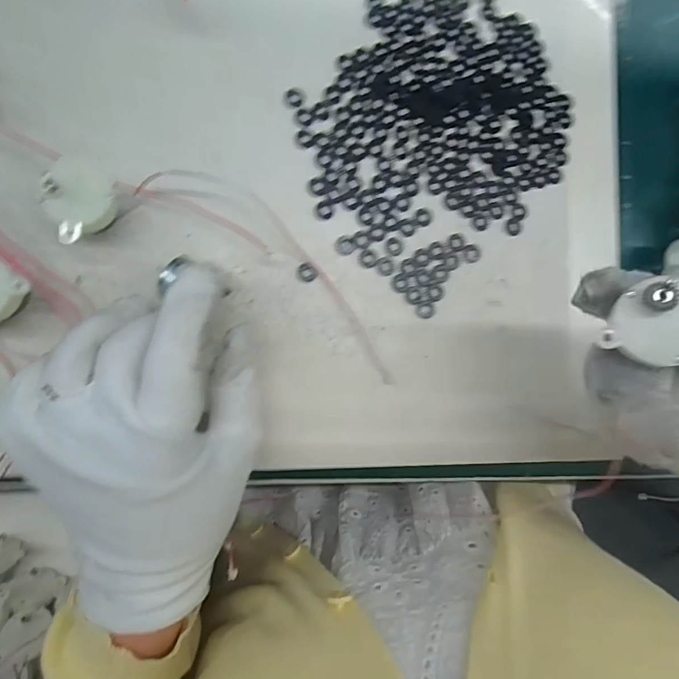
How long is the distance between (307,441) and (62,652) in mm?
151

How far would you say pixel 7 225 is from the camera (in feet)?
0.690

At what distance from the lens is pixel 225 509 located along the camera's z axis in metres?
0.204

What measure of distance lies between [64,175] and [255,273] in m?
0.098

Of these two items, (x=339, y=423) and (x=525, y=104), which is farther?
(x=525, y=104)

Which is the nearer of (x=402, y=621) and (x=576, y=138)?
(x=402, y=621)

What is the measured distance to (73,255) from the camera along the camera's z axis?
21.9cm

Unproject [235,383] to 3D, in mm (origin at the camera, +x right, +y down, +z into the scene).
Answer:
(-47, 20, 198)

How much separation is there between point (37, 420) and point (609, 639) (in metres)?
0.240

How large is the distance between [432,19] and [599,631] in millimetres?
319

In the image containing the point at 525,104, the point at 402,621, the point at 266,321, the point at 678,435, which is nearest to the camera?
the point at 678,435

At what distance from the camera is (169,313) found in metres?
0.178

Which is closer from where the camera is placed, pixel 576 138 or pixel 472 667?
pixel 472 667

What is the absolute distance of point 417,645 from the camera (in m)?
0.181

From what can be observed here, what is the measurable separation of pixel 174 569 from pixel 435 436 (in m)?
0.146

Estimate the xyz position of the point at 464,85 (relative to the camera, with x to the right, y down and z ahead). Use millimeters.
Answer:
(74, -151, 257)

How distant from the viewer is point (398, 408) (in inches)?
9.61

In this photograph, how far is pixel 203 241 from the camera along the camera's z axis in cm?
23.2

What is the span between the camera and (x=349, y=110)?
0.807ft

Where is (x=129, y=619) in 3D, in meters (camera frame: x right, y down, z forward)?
(-0.094, 0.125, 0.196)

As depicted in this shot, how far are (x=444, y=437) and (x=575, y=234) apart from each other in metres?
0.151

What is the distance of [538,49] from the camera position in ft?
0.876

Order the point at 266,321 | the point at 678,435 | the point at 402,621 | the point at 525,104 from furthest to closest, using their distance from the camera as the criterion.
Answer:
the point at 525,104, the point at 266,321, the point at 402,621, the point at 678,435
